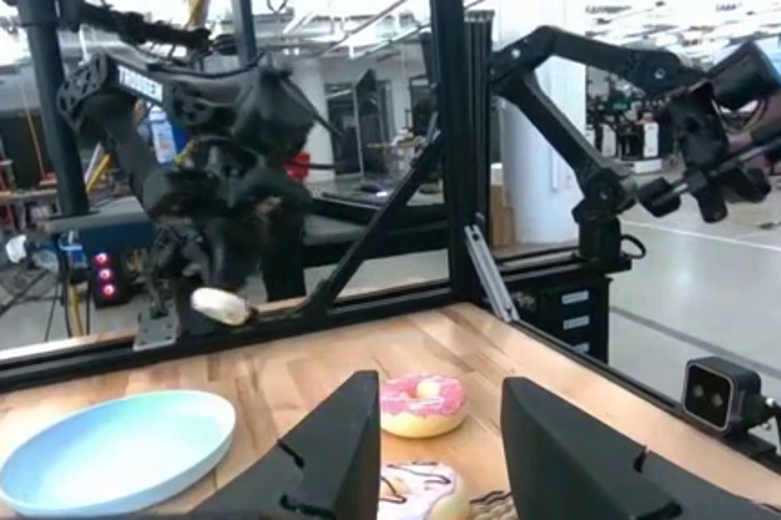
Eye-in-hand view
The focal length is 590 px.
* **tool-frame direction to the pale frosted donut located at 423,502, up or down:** down
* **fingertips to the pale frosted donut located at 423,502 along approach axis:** 7.5 inches
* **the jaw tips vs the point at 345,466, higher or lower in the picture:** higher
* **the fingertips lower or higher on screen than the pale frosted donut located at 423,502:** higher
